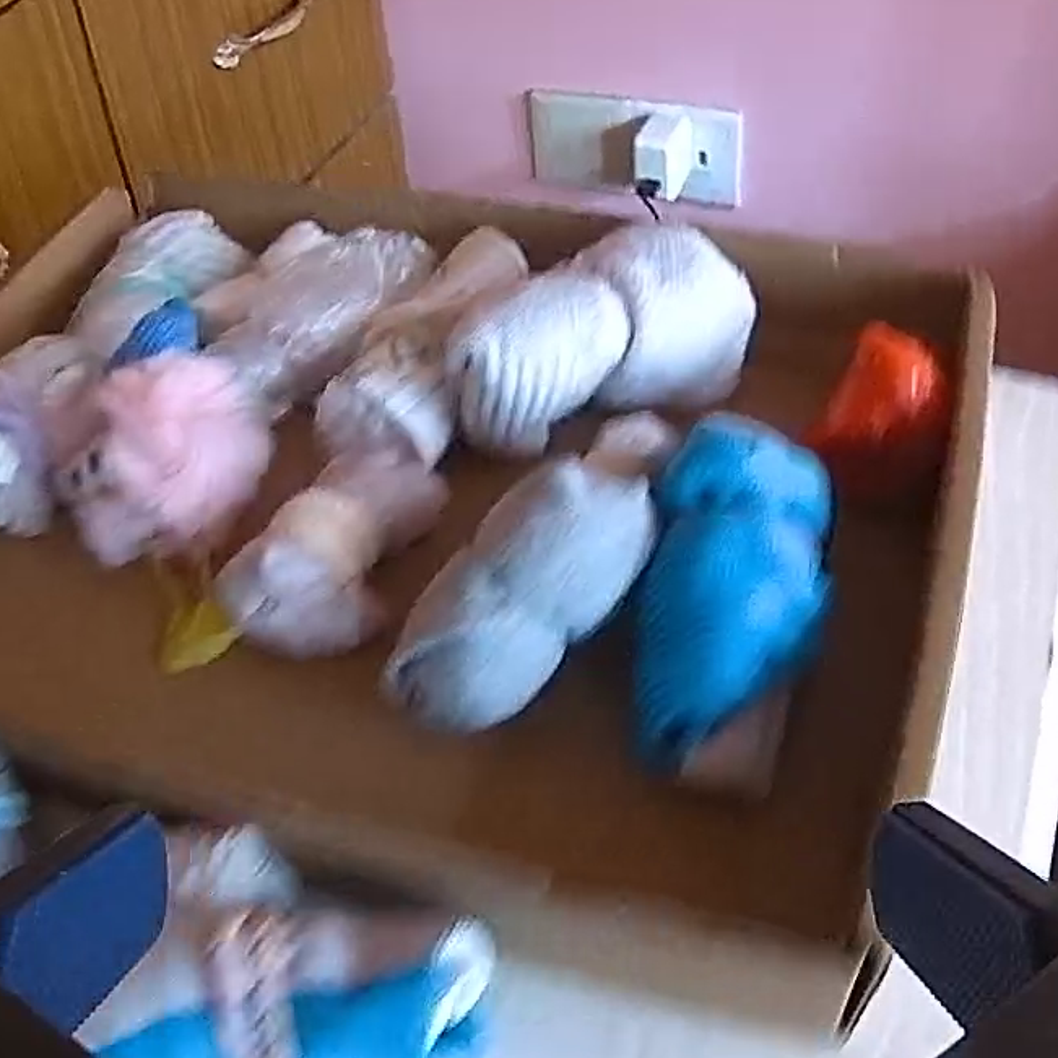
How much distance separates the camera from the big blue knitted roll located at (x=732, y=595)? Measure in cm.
Approximately 26.7 centimetres.
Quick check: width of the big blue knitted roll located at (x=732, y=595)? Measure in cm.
Probably around 4.3 centimetres.
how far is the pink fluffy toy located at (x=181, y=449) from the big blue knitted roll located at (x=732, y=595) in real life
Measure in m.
Roughly 0.161 metres.
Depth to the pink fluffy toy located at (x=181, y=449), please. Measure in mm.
Roughly 331 millimetres from the viewpoint.
